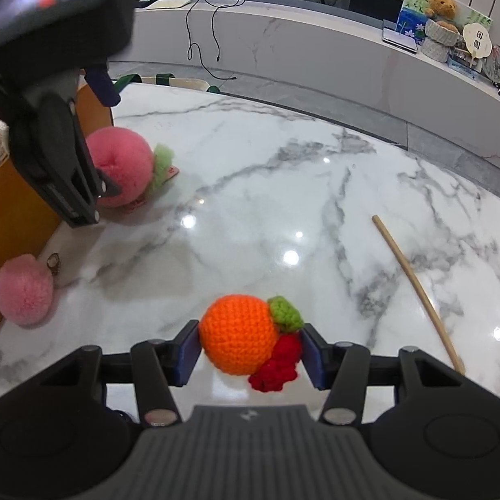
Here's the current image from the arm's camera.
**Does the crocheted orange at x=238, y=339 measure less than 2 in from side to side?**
yep

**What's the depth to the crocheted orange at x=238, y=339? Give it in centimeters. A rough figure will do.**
12 cm

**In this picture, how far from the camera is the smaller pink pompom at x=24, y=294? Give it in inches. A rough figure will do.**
8 in

